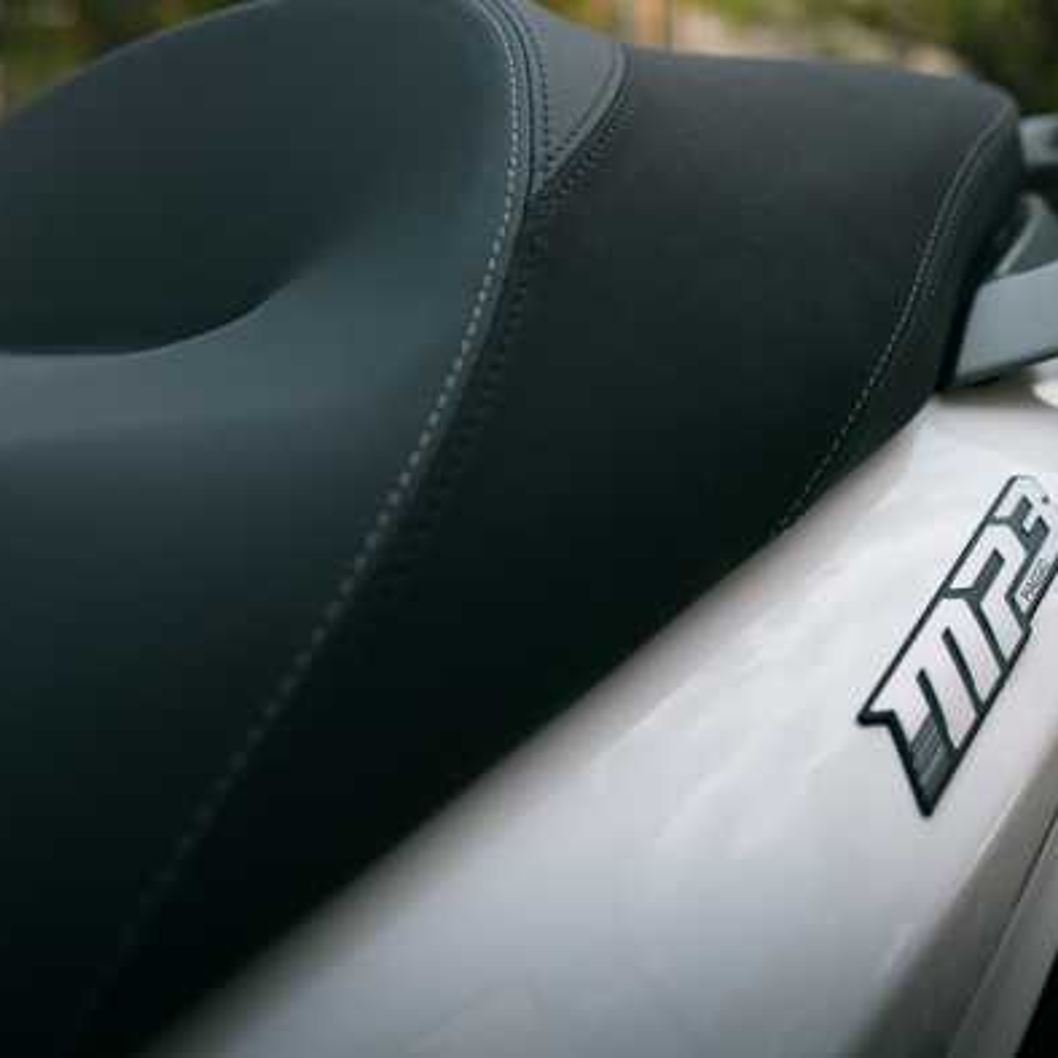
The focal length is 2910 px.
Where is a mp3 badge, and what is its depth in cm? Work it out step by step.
Location: (970, 637)
Edge pixels: (908, 780), (1043, 492)
Size in pixels = √((1043 - 908)² + (780 - 492)²) = 318 px
True size ≈ 8.4 cm
Depth = focal length × true size / size in pixels = 2910 × 8.4 / 318 = 76.9 cm
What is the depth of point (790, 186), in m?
0.849
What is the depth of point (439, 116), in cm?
80.4
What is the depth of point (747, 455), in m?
0.776
